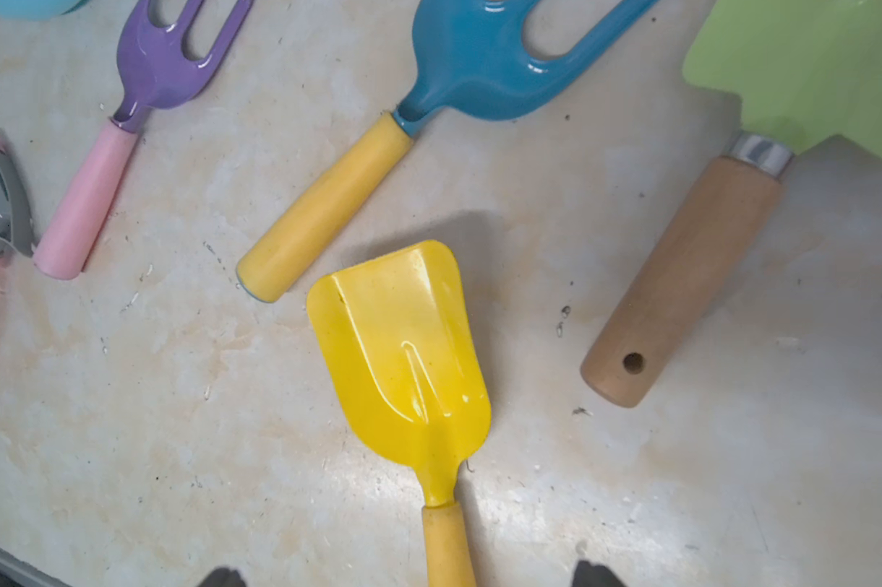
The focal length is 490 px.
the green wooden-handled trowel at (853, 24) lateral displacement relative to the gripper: 5 inches to the right
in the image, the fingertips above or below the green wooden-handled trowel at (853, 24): below
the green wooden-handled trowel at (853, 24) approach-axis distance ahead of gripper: 4 inches
